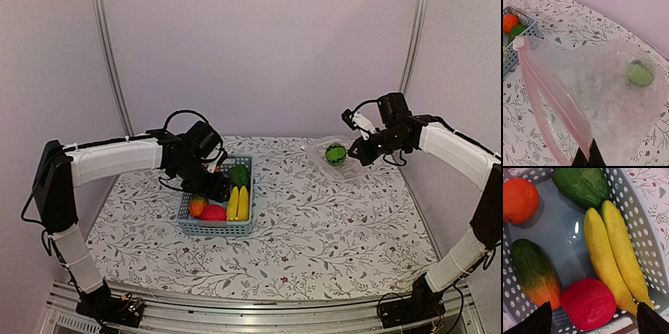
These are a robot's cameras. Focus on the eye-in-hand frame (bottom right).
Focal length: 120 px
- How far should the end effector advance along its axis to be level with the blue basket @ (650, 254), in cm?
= 6.8
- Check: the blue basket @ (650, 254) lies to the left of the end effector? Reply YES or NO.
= NO.
